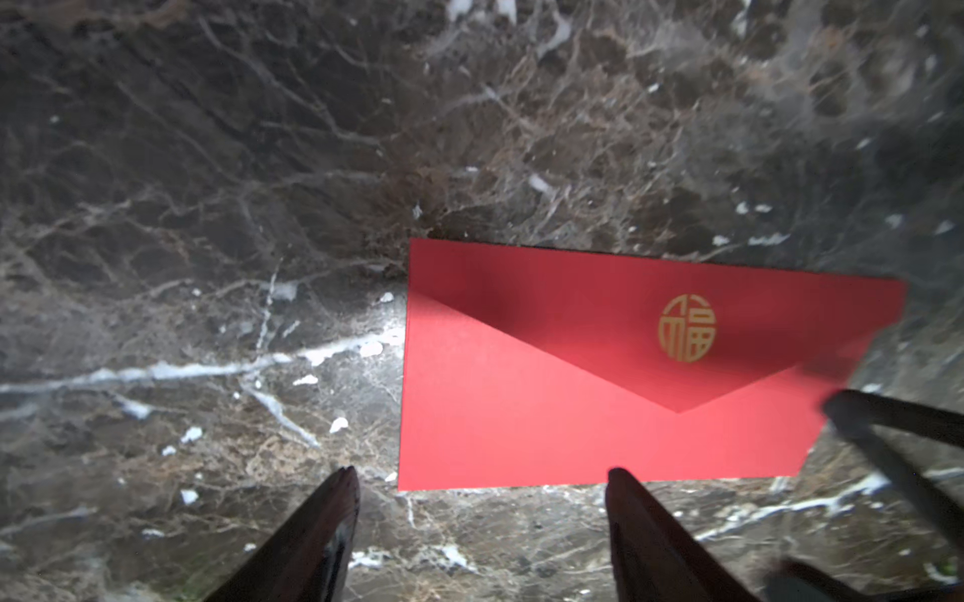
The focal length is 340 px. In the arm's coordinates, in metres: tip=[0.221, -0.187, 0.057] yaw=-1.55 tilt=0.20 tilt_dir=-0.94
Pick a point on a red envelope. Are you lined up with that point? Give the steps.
Red envelope: at (584, 362)
Going straight down, the gripper lands at: (455, 381)
Offset right in the picture ≈ 0.054 m
Offset up in the picture ≈ 0.004 m
Picture right, in the arm's axes = (cos(yaw), sin(yaw)) = (cos(-1.55), sin(-1.55)) = (0.021, -1.000)
Picture up, in the arm's axes = (-sin(yaw), cos(yaw)) = (1.000, 0.021)
Move = offset right × picture right + offset up × picture up = 0.054 × (0.021, -1.000) + 0.004 × (1.000, 0.021) = (0.005, -0.054) m
New position = tip + move = (0.221, -0.187) + (0.005, -0.054) = (0.226, -0.241) m
Distance to move = √(0.005² + (-0.054)²) = 0.054 m
Lined up (within 0.02 m)? 0.054 ≥ 0.02, so no
